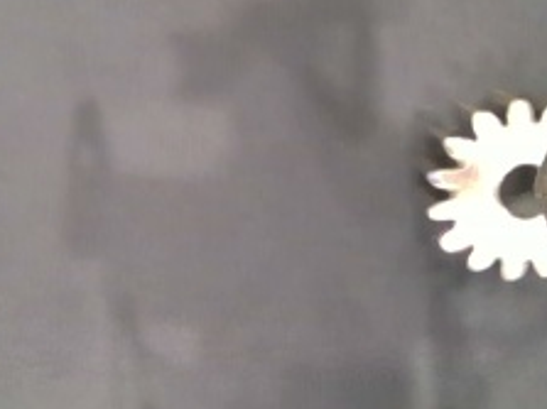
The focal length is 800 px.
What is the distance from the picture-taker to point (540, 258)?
24.4 centimetres

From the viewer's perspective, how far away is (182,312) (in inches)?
10.58

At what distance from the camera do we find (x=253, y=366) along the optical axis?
0.273 m

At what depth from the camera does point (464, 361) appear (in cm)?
27.3

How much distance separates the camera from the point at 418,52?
0.248 meters

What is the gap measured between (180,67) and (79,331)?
3.84 inches

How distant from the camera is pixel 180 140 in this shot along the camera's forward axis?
255 millimetres

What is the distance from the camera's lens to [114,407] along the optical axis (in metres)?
0.277

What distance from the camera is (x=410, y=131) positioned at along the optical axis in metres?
0.254

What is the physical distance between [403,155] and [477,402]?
0.288ft

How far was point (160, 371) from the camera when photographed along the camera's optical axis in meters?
0.274

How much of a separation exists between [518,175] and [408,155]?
32 millimetres

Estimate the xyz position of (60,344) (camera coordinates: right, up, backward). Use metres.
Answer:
(-0.075, -0.049, -0.271)

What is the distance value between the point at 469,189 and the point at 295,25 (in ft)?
0.233

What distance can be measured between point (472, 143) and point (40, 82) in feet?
0.439

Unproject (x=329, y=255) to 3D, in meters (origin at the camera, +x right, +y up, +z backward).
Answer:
(0.017, -0.017, -0.264)

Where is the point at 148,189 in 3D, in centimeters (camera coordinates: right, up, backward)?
(-4.2, 0.5, -25.9)

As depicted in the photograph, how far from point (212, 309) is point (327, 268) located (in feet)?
0.134
